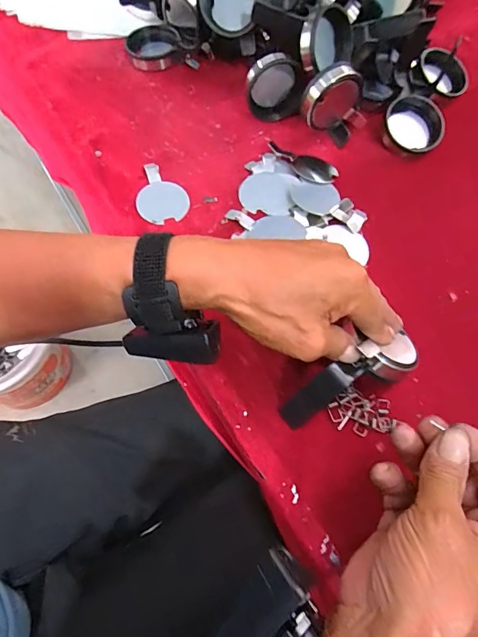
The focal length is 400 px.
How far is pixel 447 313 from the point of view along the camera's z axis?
0.39 metres

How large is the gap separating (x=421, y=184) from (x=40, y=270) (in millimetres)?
416

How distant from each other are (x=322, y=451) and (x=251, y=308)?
153 millimetres

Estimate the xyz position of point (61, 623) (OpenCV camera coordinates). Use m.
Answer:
(-0.157, 0.271, 0.352)

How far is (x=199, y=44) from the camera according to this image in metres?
0.50

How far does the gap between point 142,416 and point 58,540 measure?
12.6 centimetres

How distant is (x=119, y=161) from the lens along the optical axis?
43.7 cm

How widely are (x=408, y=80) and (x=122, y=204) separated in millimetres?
362

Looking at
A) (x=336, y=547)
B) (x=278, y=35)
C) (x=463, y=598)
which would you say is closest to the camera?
(x=463, y=598)

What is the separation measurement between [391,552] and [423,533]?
0.78 inches

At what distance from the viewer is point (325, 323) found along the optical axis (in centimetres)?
26.6

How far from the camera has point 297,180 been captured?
1.398 feet

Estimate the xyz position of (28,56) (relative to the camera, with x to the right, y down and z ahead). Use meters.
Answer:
(-0.267, -0.333, 0.506)

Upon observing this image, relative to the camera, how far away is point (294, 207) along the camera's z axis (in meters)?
0.42

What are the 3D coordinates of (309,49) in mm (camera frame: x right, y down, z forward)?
(77, -290, 429)

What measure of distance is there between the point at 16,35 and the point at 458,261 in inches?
24.39

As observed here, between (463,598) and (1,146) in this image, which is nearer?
(463,598)

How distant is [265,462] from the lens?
318mm

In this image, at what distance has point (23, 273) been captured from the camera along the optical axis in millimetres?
239

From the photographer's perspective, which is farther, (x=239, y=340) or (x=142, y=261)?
(x=239, y=340)

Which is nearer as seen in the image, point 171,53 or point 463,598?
point 463,598

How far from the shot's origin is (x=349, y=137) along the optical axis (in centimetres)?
47.0

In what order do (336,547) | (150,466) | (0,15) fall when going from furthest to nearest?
1. (0,15)
2. (150,466)
3. (336,547)
